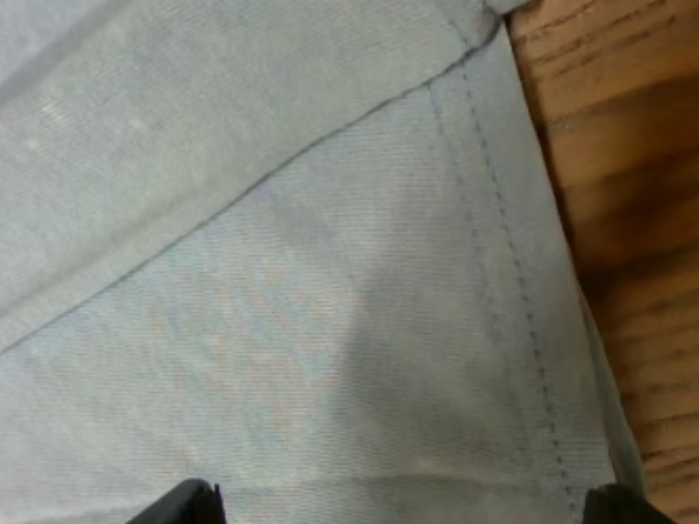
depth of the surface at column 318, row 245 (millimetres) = 137
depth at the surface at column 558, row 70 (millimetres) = 114
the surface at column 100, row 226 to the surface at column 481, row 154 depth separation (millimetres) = 31
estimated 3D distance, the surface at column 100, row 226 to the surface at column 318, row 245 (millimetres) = 50
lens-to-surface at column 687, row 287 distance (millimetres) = 117
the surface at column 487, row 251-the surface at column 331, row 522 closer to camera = surface at column 487, row 251
